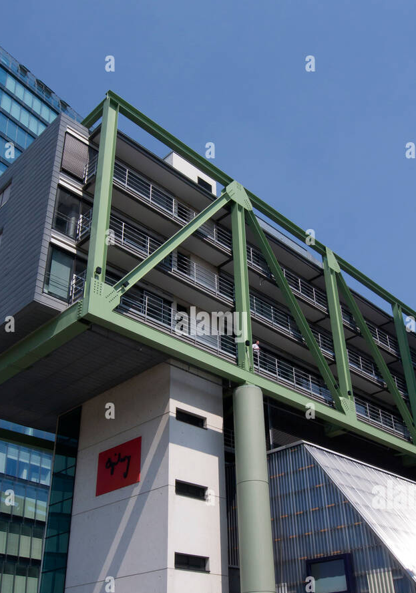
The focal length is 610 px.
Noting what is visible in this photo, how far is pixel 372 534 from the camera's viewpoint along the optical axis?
22.3 meters

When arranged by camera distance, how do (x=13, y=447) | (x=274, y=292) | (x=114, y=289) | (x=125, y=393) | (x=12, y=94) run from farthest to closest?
1. (x=12, y=94)
2. (x=13, y=447)
3. (x=274, y=292)
4. (x=125, y=393)
5. (x=114, y=289)

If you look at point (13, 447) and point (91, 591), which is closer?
point (91, 591)

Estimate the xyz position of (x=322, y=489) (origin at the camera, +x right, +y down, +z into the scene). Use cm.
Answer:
(480, 805, 2479)

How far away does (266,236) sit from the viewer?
34.3 metres

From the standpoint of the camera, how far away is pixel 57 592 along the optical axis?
84.0 feet

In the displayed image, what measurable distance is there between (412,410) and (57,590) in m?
25.2

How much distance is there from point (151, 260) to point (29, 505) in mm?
38047

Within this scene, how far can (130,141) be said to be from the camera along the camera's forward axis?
28.3 metres

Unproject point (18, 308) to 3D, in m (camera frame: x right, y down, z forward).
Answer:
(-7.33, 0.47, 23.67)

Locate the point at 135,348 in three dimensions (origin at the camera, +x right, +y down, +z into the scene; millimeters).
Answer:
(-3005, 2180, 25079)

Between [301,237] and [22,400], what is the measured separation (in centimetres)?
1772

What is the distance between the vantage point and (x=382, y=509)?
992 inches

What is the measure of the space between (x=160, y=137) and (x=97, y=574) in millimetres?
19815

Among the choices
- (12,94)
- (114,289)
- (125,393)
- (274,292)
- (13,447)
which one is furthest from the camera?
(12,94)

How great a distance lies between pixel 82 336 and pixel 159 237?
27.1ft

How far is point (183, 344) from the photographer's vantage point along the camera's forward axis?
82.7 feet

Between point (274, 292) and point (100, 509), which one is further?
point (274, 292)

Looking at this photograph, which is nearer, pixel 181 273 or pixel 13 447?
pixel 181 273

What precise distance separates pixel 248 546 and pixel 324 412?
970 cm

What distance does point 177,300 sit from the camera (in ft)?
96.3

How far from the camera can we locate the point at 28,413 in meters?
30.5

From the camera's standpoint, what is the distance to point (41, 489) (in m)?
55.2
